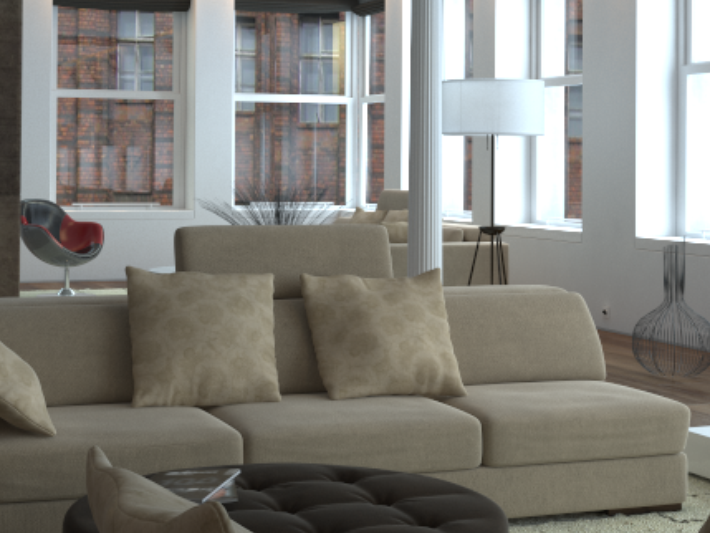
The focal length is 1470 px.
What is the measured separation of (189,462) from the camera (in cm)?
431

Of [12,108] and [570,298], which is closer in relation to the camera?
[570,298]

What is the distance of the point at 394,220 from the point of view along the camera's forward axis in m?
11.4

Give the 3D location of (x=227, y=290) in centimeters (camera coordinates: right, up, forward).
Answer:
(-42, -8, 488)

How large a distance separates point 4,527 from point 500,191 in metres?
8.20

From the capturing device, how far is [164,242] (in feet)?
47.1

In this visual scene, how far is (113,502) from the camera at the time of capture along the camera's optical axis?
6.38 feet

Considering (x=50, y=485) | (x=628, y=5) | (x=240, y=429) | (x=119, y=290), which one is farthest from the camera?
(x=119, y=290)

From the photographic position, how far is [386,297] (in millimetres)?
5084

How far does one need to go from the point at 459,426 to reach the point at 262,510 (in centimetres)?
131

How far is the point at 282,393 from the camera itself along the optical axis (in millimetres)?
4976

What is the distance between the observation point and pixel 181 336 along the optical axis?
15.5 ft

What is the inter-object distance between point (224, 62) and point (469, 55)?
8.90 feet

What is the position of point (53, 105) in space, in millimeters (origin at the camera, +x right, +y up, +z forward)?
(-2942, 1572, 14175)

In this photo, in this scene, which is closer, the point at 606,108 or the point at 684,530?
the point at 684,530

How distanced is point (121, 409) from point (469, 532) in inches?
64.4

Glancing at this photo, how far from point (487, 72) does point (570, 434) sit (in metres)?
7.49

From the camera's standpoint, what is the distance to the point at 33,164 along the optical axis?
13823mm

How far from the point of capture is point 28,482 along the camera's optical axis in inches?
163

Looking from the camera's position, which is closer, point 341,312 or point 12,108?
point 341,312

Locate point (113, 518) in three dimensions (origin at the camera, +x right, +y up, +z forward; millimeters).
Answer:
(-309, -320, 1901)

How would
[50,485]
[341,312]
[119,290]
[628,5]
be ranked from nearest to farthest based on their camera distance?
[50,485] → [341,312] → [628,5] → [119,290]

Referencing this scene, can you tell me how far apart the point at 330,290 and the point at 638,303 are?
17.6 ft
